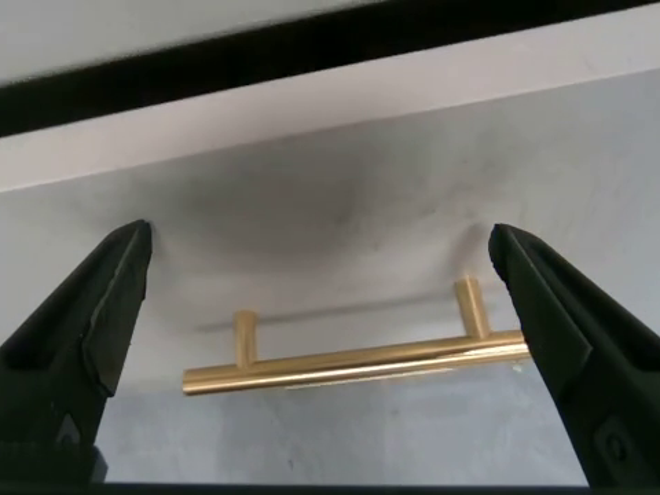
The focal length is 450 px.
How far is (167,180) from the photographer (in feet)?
0.38

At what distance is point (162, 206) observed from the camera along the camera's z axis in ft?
0.41

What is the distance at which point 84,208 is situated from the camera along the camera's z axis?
0.12 metres

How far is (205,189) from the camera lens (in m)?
0.12

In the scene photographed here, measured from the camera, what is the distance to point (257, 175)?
0.389 feet

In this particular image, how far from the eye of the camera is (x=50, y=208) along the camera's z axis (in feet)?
0.39

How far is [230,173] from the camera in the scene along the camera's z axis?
0.12m

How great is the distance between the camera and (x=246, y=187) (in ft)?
0.40

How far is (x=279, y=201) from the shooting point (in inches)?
5.04
